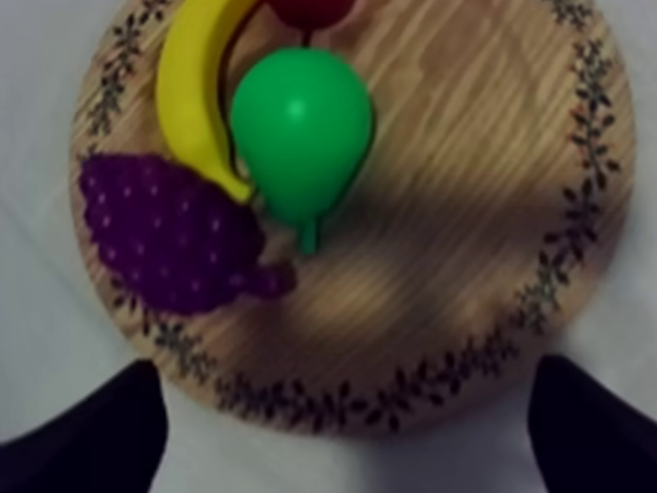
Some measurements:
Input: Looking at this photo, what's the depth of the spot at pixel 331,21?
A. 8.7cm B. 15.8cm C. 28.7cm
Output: C
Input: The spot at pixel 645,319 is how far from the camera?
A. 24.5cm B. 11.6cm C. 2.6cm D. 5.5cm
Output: A
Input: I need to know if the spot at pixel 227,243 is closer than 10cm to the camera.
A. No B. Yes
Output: A
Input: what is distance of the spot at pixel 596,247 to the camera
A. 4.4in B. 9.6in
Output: B
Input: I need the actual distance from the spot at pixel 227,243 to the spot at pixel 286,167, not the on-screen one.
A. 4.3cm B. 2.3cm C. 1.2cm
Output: A
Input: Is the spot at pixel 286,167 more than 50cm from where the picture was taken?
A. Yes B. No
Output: B
